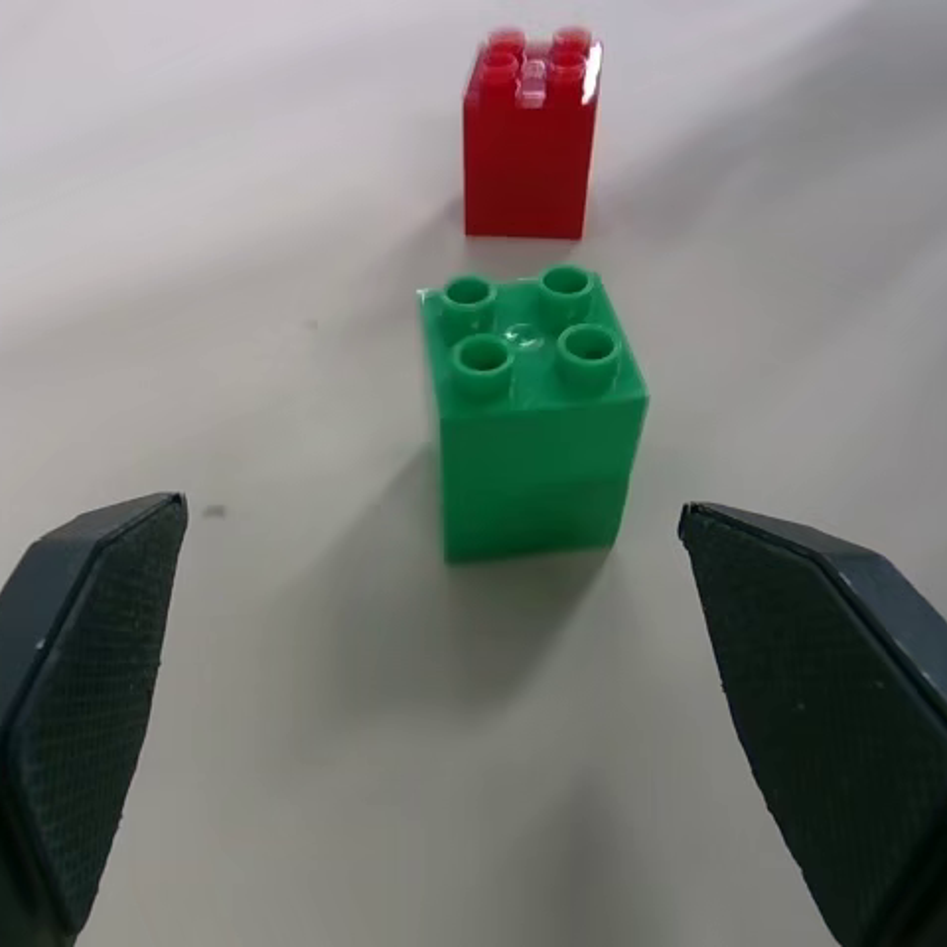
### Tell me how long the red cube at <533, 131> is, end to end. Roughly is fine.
51 mm.

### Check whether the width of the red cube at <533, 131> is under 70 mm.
Yes.

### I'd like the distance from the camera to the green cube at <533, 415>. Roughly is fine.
118 mm.

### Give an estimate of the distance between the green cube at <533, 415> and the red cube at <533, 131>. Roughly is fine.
100 mm.

